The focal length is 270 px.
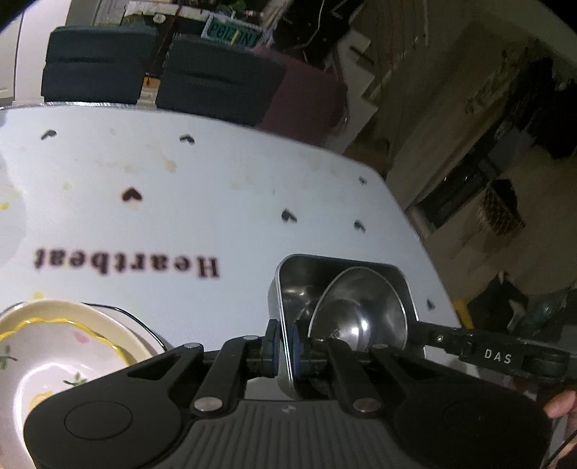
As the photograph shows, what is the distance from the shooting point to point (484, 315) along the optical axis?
4.904 feet

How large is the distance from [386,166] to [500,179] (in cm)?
155.0

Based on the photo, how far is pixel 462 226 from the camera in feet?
6.63

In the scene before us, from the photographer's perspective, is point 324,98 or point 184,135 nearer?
point 184,135

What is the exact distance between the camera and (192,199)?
344 millimetres

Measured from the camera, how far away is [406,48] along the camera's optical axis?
4.916 feet

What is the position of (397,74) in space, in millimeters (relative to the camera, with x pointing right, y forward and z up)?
(969, 1793, 1675)

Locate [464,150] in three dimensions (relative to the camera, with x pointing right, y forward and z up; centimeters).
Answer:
(166.9, 197.9, 107.9)

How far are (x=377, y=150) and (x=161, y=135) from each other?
276.0cm

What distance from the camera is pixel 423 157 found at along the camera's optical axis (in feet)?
7.69

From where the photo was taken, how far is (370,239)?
499 millimetres

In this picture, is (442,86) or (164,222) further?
(442,86)

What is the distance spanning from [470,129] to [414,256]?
7.290 ft

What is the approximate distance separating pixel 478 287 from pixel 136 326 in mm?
2424

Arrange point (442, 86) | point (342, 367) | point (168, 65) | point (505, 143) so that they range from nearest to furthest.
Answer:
1. point (342, 367)
2. point (168, 65)
3. point (505, 143)
4. point (442, 86)

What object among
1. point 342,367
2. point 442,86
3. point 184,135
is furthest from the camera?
point 442,86

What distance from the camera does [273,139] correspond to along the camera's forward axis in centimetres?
55.0

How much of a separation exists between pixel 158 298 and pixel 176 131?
32.3cm

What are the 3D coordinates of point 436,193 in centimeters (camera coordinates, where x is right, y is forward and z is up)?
(151.8, 239.9, 72.7)

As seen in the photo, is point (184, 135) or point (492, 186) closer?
point (184, 135)

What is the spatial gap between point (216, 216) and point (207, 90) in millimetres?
634

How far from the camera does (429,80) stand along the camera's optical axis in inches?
76.67

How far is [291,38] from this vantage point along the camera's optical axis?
1.35m
